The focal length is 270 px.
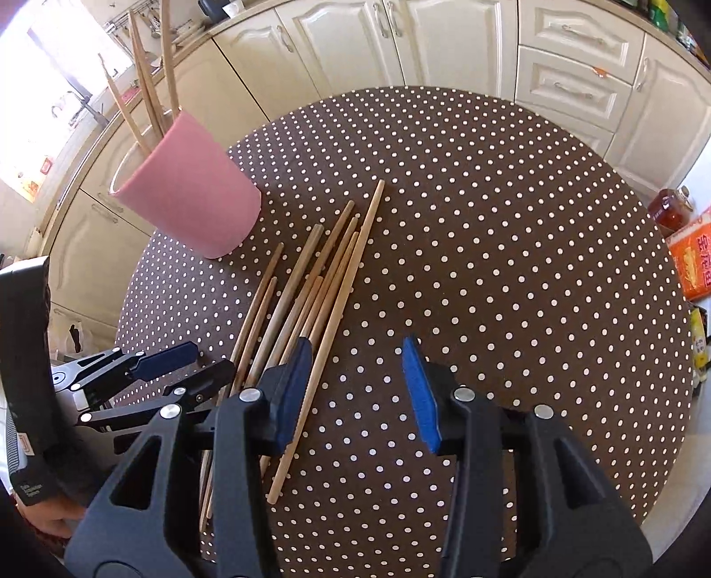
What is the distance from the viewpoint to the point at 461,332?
14.1 centimetres

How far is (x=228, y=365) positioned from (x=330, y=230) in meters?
0.11

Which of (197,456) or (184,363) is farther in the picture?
(184,363)

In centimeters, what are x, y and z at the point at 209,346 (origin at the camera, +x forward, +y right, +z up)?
(17.7, -10.9, -5.3)

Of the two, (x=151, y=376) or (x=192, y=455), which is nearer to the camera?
(x=192, y=455)

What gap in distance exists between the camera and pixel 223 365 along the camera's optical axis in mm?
141

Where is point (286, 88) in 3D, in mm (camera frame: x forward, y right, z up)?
(1018, -321, 857)

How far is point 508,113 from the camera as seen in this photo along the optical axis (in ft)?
0.59

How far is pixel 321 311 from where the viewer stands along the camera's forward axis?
15.7cm

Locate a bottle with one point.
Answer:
(670,208)

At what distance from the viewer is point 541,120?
169mm

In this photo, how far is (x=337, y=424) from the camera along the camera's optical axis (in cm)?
13.8

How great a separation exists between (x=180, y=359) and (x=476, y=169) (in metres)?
0.24

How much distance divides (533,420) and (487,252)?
0.11 metres

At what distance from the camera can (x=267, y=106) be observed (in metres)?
1.17

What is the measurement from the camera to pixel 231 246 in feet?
0.65

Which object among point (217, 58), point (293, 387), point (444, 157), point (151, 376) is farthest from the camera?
point (217, 58)

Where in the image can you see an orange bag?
[698, 262]

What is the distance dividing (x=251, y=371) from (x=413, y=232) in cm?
13.4
